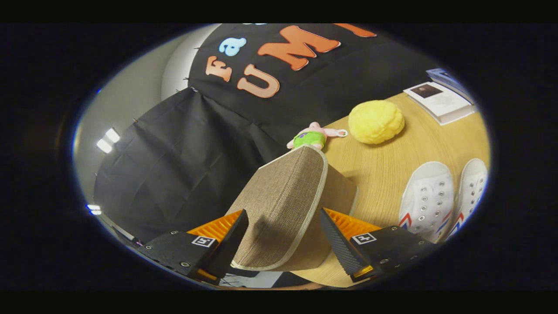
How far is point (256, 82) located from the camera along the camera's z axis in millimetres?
711

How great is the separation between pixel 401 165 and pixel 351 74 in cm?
53.4

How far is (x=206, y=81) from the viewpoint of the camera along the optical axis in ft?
2.595

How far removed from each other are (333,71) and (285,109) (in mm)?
405

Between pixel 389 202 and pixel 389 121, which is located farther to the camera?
pixel 389 121

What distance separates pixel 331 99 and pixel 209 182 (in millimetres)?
916

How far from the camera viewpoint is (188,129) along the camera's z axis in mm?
811

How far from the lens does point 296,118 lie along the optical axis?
2.792 ft

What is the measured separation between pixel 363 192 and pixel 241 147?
0.929 metres

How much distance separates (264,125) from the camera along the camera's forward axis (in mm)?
1013

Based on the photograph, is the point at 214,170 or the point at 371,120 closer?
the point at 371,120

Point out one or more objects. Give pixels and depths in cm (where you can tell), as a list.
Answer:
- box lid (279, 209): 14.6 cm
- table (418, 144)

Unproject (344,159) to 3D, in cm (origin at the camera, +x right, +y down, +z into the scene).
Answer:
(17.3, -0.9, 37.9)

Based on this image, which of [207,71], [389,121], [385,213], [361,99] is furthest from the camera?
[207,71]

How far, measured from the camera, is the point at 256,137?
1.066 meters

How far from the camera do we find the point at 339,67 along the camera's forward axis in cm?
46.5

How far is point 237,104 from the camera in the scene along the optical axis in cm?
92.4

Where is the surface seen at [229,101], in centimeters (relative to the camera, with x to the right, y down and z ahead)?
(-39.8, -51.9, 91.3)
